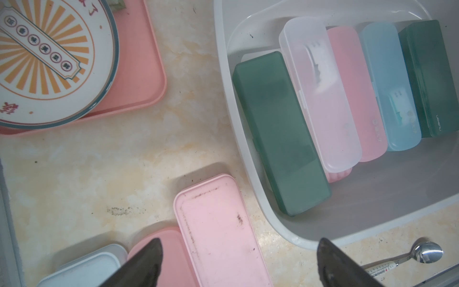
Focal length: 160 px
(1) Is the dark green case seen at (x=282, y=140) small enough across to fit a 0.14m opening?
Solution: yes
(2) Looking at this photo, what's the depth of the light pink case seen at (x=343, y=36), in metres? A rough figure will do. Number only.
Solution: 0.26
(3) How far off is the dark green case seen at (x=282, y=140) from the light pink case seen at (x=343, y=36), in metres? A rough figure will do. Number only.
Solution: 0.20
